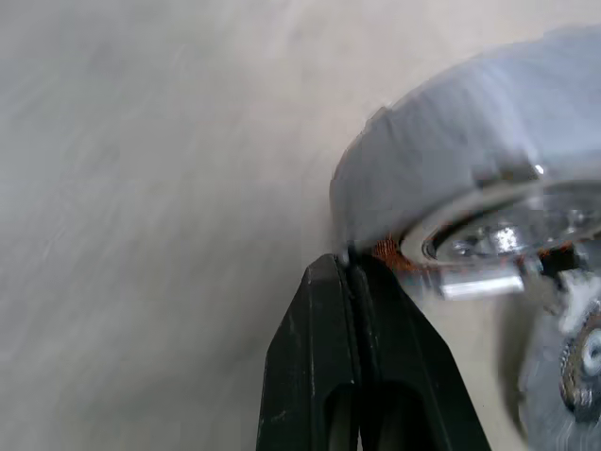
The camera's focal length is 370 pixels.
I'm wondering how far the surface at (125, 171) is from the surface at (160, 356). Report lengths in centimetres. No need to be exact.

about 5 centimetres

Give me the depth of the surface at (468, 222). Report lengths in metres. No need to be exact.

about 0.07 metres

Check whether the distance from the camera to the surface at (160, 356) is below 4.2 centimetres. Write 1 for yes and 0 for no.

0

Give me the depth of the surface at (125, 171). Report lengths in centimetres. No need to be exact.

about 10 centimetres

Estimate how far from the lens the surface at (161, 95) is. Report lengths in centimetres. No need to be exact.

about 11 centimetres

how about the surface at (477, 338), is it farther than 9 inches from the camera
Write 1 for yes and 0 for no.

0

